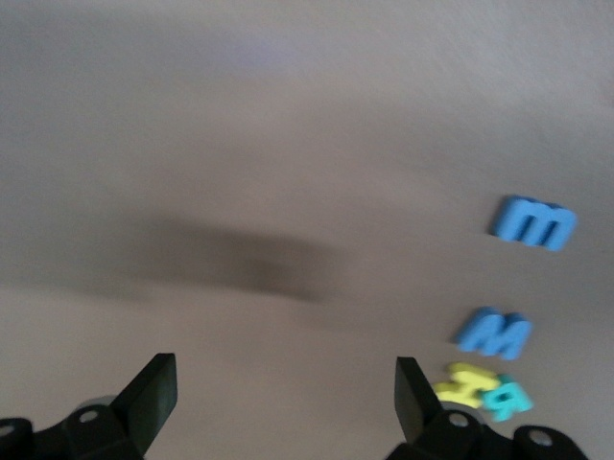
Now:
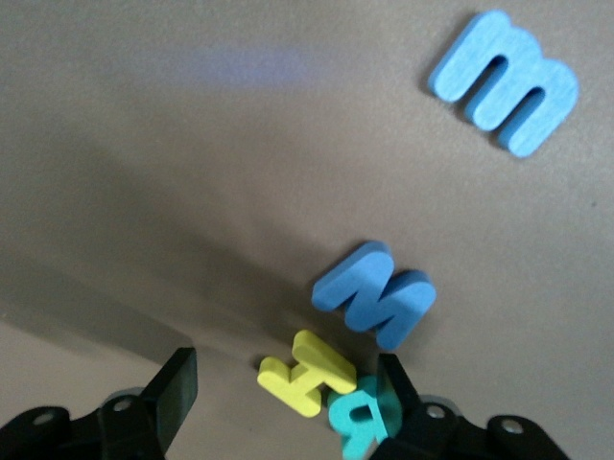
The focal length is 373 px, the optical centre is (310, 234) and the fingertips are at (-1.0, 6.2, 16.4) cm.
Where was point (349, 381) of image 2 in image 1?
[493, 381]
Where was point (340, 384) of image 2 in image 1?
[487, 385]
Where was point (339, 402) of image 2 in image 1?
[490, 395]
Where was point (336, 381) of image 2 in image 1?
[484, 385]
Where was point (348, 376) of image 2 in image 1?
[491, 378]
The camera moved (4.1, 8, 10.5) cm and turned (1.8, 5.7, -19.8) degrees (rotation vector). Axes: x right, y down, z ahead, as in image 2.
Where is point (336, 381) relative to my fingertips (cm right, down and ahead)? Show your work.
Match in image 1: (484, 385)
Lens distortion: small
Corrected for the turn = (484, 385) rotated by (-1.8, -5.7, 19.8) degrees = (382, 437)
Disparity in y = 437 − 381 = 56 px
Pixels from centre = 437 − 234 = 203 px
Depth = (focal length × move down − pixels from centre × move ahead) ÷ disparity = (373 × 8 − 203 × 10.5) ÷ 56 = (2984 − 2131.5) ÷ 56 = 852.5 ÷ 56 = 15.2 cm
Right of the camera = (x − centre x) × depth ÷ focal length = (336 − 310) × 15.2 ÷ 373 = 1.1 cm
Down from the camera = (y − centre y) × depth ÷ focal length = (381 − 234) × 15.2 ÷ 373 = 6.0 cm
Offset = (right, down, depth) − fingertips = (1.1, 6.0, 15.2) − (-1.0, 6.2, 16.4) = (2.1, -0.2, -1.2) cm
Between the fingers? maybe
